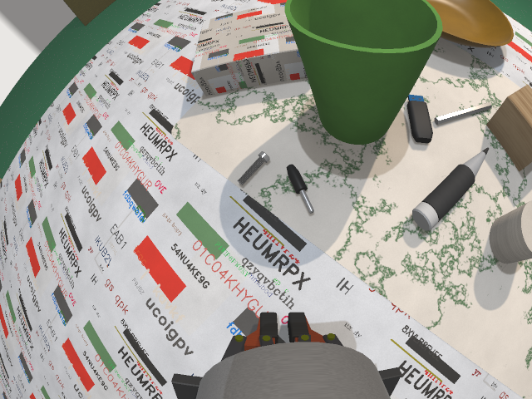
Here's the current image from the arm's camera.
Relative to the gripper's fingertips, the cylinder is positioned 6.0 in to the right, 2.5 in up and 1.2 in back.
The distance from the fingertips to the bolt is 4.4 in.
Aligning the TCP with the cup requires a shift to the right.
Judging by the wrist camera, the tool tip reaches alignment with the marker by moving up.
